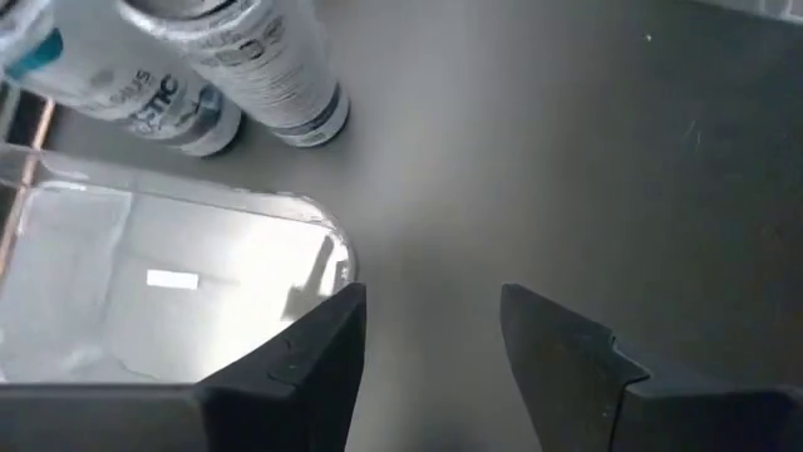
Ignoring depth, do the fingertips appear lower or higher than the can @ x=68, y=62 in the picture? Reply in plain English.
The fingertips are lower in the picture.
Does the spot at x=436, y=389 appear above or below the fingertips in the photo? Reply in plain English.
The spot at x=436, y=389 appears below the fingertips in the photo.
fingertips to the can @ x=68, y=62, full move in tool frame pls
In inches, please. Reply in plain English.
Getting the fingertips onto the can @ x=68, y=62 requires moving 5.1 inches left, 2.5 inches up and 2.3 inches forward.
